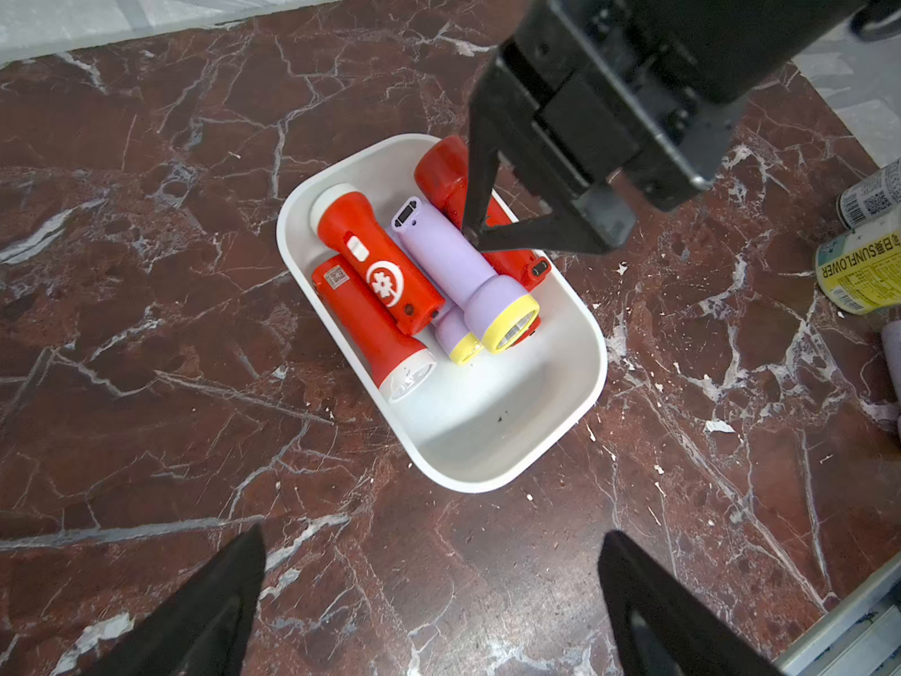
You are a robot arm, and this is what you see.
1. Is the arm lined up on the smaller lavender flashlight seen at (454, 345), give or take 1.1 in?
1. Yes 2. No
2
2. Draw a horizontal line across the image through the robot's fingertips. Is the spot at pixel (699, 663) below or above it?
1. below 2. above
1
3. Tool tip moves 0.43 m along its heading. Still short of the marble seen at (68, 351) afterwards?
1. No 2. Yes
1
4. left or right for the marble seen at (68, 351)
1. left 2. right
1
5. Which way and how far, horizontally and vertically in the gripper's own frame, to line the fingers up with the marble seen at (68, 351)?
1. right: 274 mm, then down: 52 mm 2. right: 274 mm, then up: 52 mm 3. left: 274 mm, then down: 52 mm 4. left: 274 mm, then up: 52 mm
3
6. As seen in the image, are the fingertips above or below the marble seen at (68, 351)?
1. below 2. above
1
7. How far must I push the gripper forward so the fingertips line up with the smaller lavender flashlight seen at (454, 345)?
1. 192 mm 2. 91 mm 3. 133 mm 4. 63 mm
1
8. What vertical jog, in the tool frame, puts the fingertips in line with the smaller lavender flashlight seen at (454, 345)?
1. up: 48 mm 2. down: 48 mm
2
